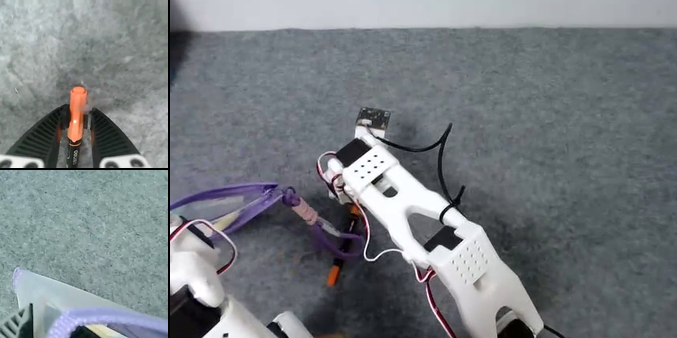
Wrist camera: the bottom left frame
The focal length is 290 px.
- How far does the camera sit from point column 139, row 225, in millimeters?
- Point column 139, row 225 lies at roughly 379 millimeters from the camera.
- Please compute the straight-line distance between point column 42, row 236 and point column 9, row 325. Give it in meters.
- Taking depth into account, point column 42, row 236 and point column 9, row 325 are 0.244 meters apart.
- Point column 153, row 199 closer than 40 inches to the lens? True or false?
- true
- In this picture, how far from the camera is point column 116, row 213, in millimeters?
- Seen from the camera, point column 116, row 213 lies at a depth of 384 millimeters.
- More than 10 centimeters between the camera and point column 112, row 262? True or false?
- true
